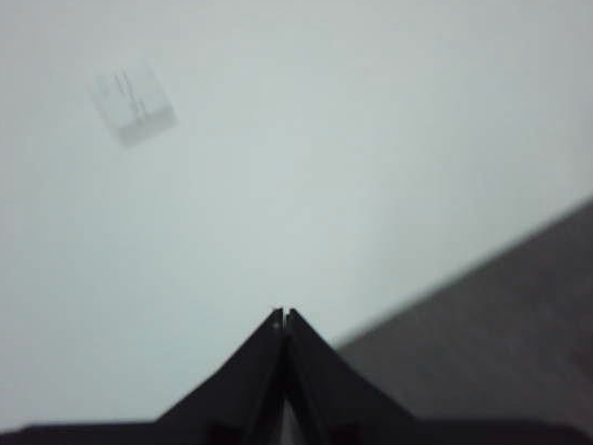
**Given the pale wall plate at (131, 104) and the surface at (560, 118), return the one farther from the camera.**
The surface at (560, 118)

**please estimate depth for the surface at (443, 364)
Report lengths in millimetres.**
692 millimetres

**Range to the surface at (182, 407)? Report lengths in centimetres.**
8.2 centimetres

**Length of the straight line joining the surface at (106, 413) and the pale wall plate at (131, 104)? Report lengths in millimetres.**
470 millimetres

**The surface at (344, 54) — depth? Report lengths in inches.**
29.5 inches

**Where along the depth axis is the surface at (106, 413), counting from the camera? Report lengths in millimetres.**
762 millimetres

